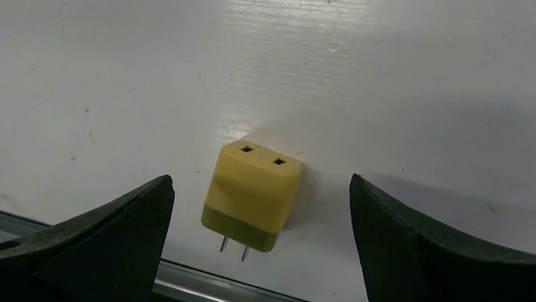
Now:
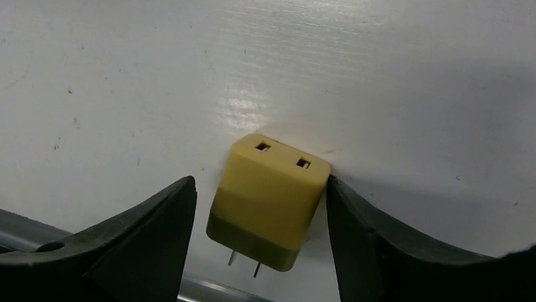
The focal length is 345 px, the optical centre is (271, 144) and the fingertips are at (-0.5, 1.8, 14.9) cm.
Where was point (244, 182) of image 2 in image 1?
[232, 178]
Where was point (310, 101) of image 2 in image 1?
[285, 112]
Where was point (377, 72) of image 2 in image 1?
[335, 87]
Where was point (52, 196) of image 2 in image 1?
[68, 202]
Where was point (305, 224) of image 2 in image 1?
[283, 210]
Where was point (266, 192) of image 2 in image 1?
[249, 183]
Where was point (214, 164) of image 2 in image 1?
[208, 166]
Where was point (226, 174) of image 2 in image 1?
[216, 172]
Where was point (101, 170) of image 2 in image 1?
[112, 176]
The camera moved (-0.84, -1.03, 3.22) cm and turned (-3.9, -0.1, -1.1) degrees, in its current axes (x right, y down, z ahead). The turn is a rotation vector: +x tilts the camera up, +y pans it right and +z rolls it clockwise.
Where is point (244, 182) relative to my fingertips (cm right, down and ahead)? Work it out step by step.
Match in image 1: (232, 178)
Lens distortion: small
Without the rotation = (232, 178) rotated by (3.9, 0.1, 1.1) degrees = (232, 154)
Disparity in y = 154 − 182 = -28 px
Pixels from centre = 154 − 144 = 10 px
Depth = (focal length × move down − pixels from centre × move ahead) ÷ disparity = (345 × (-1.03) − 10 × 3.22) ÷ (-28) = (-355.35 − 32.2) ÷ (-28) = -387.55 ÷ (-28) = 13.8 cm
Right of the camera = (x − centre x) × depth ÷ focal length = (244 − 271) × 13.8 ÷ 345 = -1.1 cm
Down from the camera = (y − centre y) × depth ÷ focal length = (182 − 144) × 13.8 ÷ 345 = 1.5 cm
From the fingertips = (right, down, depth) − fingertips = (-1.1, 1.5, 13.8) − (-0.5, 1.8, 14.9) = (-0.6, -0.3, -1.1) cm
Would closing now pinch that exact spot? maybe
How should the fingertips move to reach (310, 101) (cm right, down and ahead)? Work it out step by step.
Match in image 1: (285, 112)
Lens distortion: small
Without the rotation = (285, 112) rotated by (3.9, 0.1, 1.1) degrees = (287, 88)
Disparity in x = 287 − 310 = -23 px
Pixels from centre = 287 − 271 = 16 px
Depth = (focal length × move right − pixels from centre × move ahead) ÷ disparity = (345 × (-0.84) − 16 × 3.22) ÷ (-23) = (-289.8 − 51.52) ÷ (-23) = -341.32 ÷ (-23) = 14.8 cm
Right of the camera = (x − centre x) × depth ÷ focal length = (310 − 271) × 14.8 ÷ 345 = 1.7 cm
Down from the camera = (y − centre y) × depth ÷ focal length = (101 − 144) × 14.8 ÷ 345 = -1.8 cm
From the fingertips = (right, down, depth) − fingertips = (1.7, -1.8, 14.8) − (-0.5, 1.8, 14.9) = (2.2, -3.6, -0.1) cm
Would closing now pinch that exact spot? no
